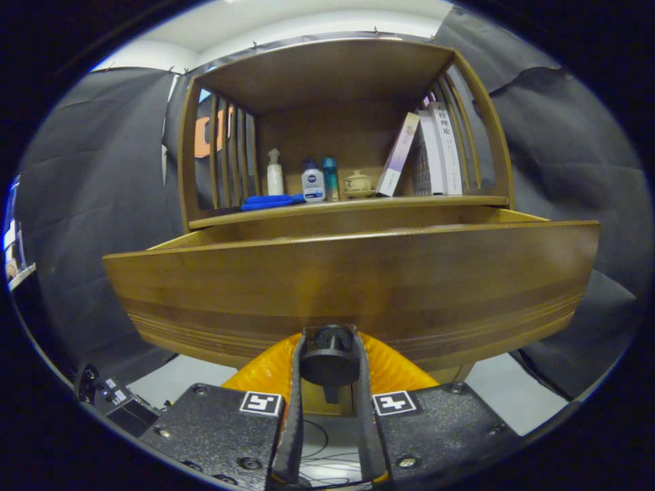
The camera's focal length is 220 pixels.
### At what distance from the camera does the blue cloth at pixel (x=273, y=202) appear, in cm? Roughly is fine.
It's roughly 51 centimeters from the lens.

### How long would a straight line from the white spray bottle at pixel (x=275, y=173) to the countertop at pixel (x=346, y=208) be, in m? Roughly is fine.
Approximately 0.39 meters.

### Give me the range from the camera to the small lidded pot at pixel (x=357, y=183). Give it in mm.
Roughly 533 millimeters.

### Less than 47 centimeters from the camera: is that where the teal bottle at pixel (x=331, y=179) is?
No

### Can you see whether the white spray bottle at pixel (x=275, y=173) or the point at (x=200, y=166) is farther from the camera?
The point at (x=200, y=166) is the farther one.

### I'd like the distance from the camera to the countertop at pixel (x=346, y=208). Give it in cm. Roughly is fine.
It's roughly 29 centimeters from the lens.

